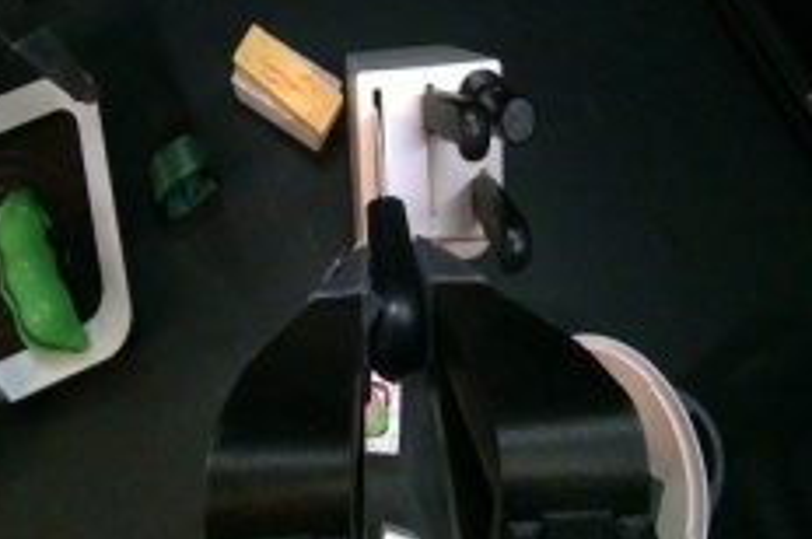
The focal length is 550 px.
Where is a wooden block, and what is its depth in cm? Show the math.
Location: (292, 85)
Opposite edges: (235, 54), (334, 120)
Size in the image = sqrt((334 - 235)^2 + (120 - 54)^2) = 119 px
Real size ≈ 7.6 cm
Depth = focal length * real size / size in the image = 550 * 7.6 / 119 = 35.1 cm
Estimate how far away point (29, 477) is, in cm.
33.4
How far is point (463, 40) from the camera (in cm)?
41.9
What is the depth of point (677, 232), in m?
0.383
